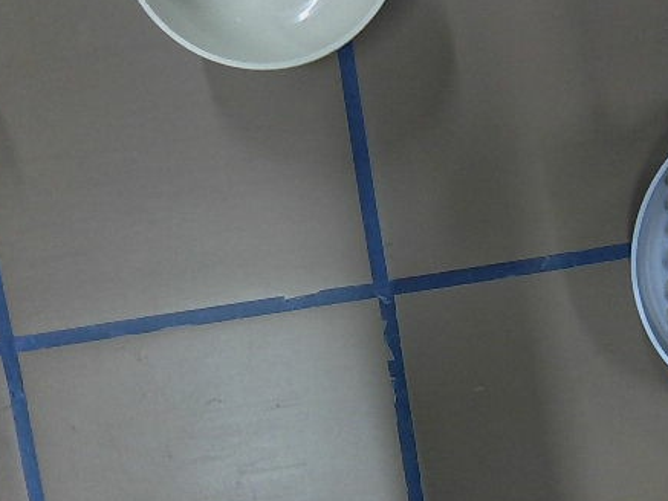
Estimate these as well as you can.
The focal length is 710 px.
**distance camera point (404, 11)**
44cm.

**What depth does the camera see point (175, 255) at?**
46cm.

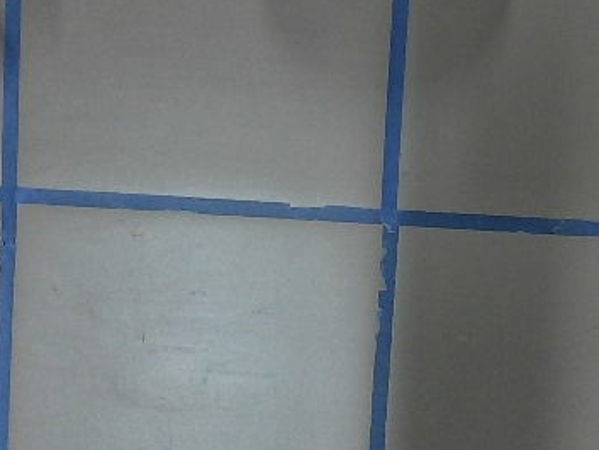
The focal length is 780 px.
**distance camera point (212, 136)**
49cm.

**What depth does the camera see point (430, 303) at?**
49cm.

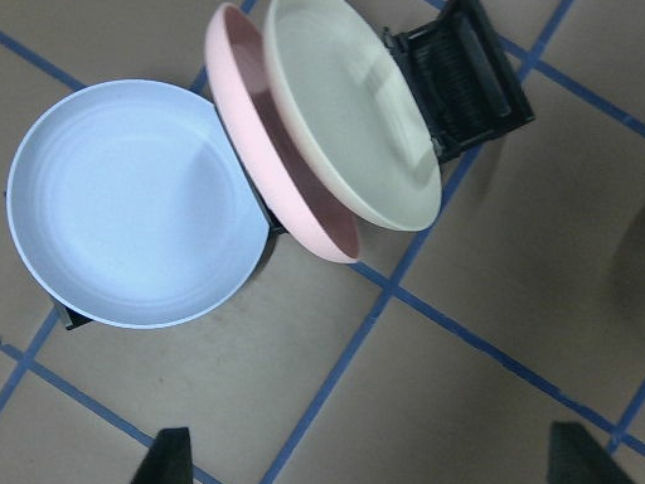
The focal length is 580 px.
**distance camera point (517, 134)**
50cm.

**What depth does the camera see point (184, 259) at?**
49cm.

